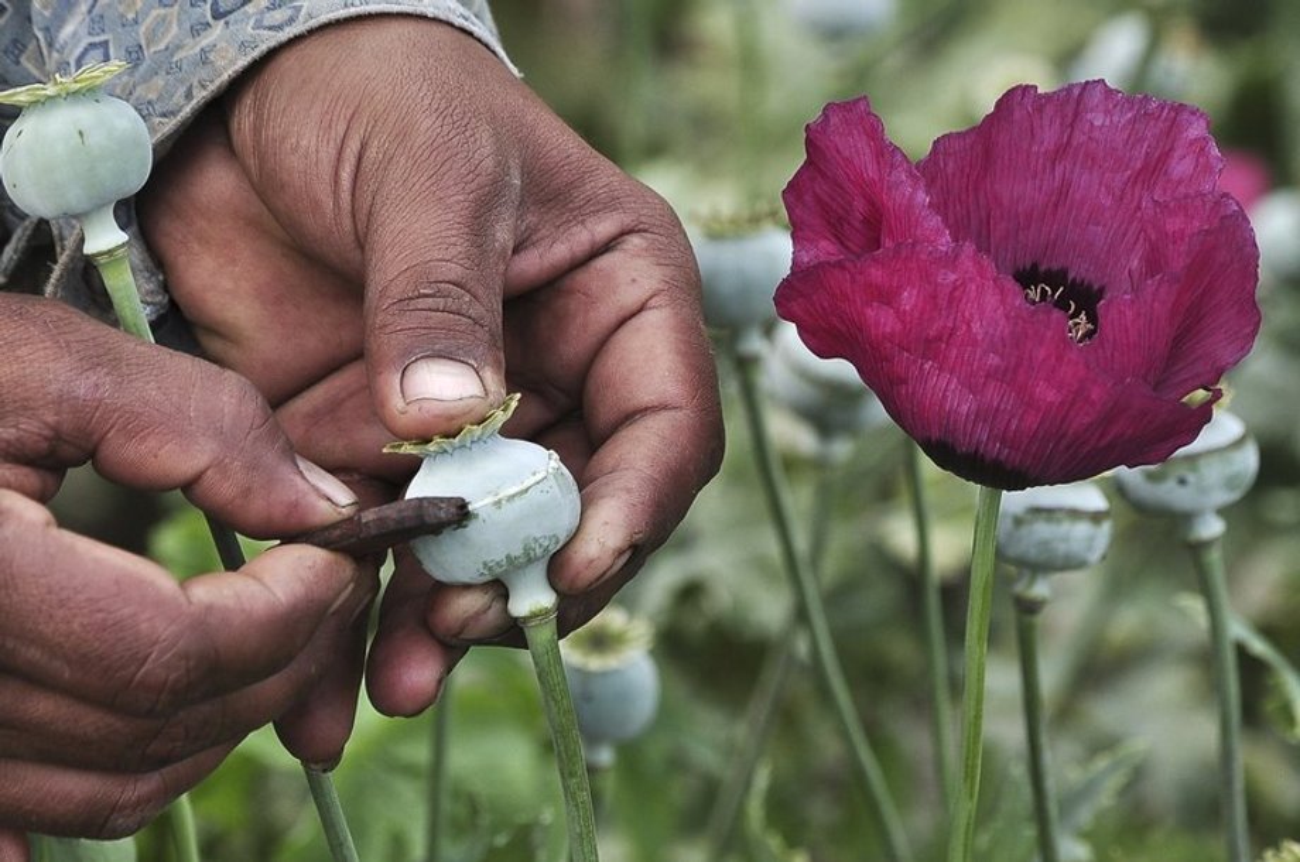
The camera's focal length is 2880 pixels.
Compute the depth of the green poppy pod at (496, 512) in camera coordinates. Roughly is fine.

Looking through the camera, the green poppy pod at (496, 512) is about 60 cm away.

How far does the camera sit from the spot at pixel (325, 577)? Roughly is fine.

The distance from the camera to the spot at pixel (325, 577) comes out to 63 cm.

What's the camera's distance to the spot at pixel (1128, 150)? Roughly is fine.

The image puts the spot at pixel (1128, 150) at a depth of 64 cm.

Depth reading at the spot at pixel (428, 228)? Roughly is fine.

The distance from the camera to the spot at pixel (428, 228) is 67 cm.

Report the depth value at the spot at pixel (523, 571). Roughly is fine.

As far as I can tell, the spot at pixel (523, 571) is 62 cm from the camera.

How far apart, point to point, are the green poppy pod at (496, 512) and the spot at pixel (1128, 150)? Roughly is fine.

In the real scene, the green poppy pod at (496, 512) and the spot at pixel (1128, 150) are separated by 16 cm, point to point.

